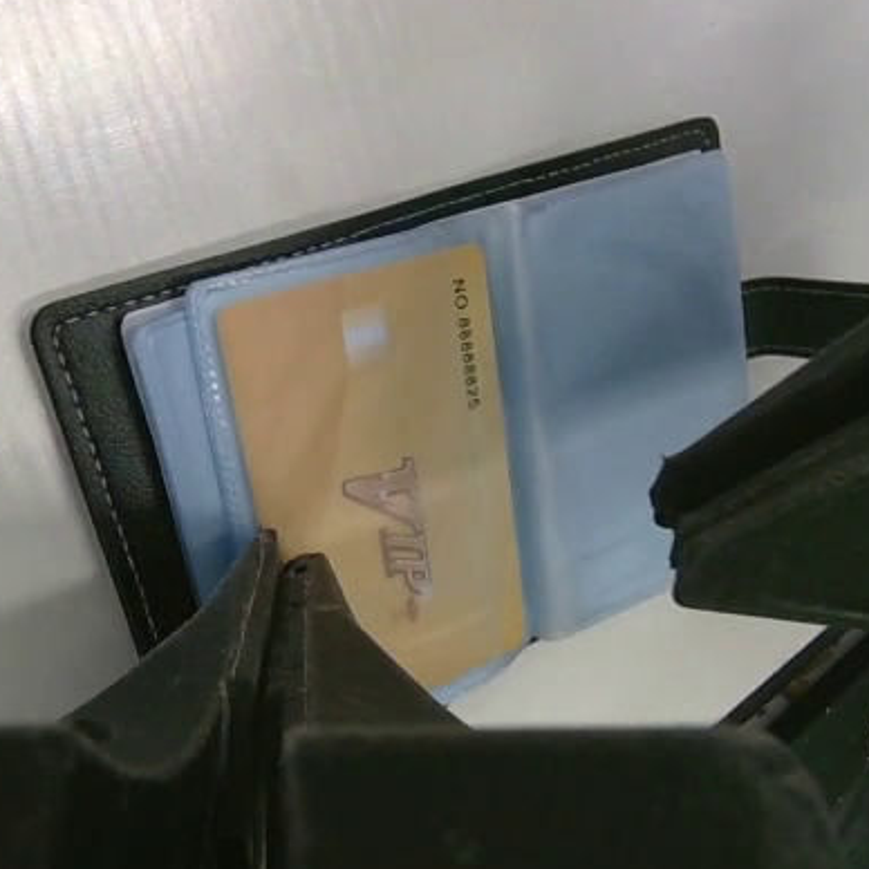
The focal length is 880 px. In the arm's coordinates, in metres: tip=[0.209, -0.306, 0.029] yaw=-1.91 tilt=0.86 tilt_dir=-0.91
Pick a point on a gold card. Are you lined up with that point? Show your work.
Gold card: pixel (361, 375)
Going straight down, the gripper lands at: (254, 553)
Offset right in the picture: about 0.015 m
Offset up in the picture: about 0.033 m
Picture right, in the arm's axes = (cos(yaw), sin(yaw)) = (cos(-1.91), sin(-1.91)) = (-0.333, -0.943)
Picture up, in the arm's axes = (-sin(yaw), cos(yaw)) = (0.943, -0.333)
Move = offset right * picture right + offset up * picture up = 0.015 * (-0.333, -0.943) + 0.033 * (0.943, -0.333) = (0.026, -0.025) m
Target = tip + move = (0.209, -0.306) + (0.026, -0.025) = (0.235, -0.331) m
Length of the move = sqrt(0.026^2 + (-0.025)^2) = 0.036 m
Lined up (within 0.02 m)? 0.036 >= 0.02, so no
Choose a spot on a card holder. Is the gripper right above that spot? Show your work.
Card holder: pixel (572, 229)
Going straight down, the gripper lands at: (254, 553)
Offset right in the picture: about 0.065 m
Offset up in the picture: about 0.060 m
Picture right, in the arm's axes = (cos(yaw), sin(yaw)) = (cos(-1.91), sin(-1.91)) = (-0.333, -0.943)
Picture up, in the arm's axes = (-sin(yaw), cos(yaw)) = (0.943, -0.333)
Move = offset right * picture right + offset up * picture up = 0.065 * (-0.333, -0.943) + 0.060 * (0.943, -0.333) = (0.035, -0.081) m
Target = tip + move = (0.209, -0.306) + (0.035, -0.081) = (0.244, -0.387) m
Length of the move = sqrt(0.035^2 + (-0.081)^2) = 0.088 m
Lined up (within 0.02 m)? 0.088 >= 0.02, so no
